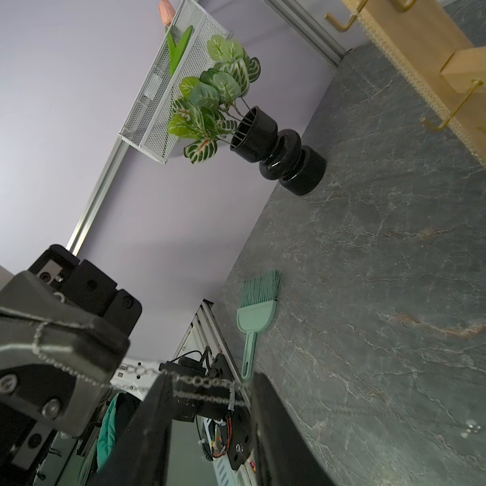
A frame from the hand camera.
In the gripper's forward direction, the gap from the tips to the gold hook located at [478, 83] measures 124 mm.
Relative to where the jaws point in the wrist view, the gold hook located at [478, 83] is 91 mm up.
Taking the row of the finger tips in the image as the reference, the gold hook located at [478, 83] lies above it.
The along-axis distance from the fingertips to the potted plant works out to 432 mm.
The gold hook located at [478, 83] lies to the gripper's right.
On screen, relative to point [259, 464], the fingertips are higher.
